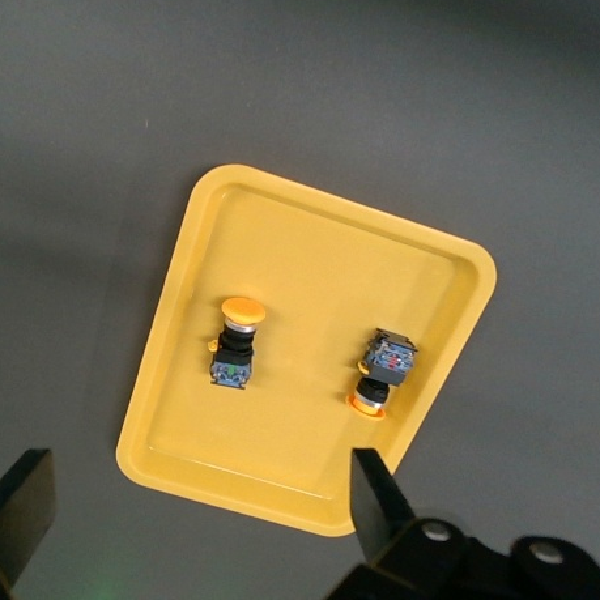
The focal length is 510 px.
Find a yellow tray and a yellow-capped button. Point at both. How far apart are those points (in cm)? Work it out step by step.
Yellow tray: at (340, 269), depth ≈ 45.0 cm
Yellow-capped button: at (243, 311), depth ≈ 43.4 cm
Difference in the image plane ≈ 9.4 cm
Depth difference = 45.0 − 43.4 = 1.6 cm
Total distance = √(difference in the image plane² + depth difference²) = √(9.4² + 1.6²) = 9.5 cm
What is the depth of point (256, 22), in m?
0.387
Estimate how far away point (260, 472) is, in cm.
53.2
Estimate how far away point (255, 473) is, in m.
0.533
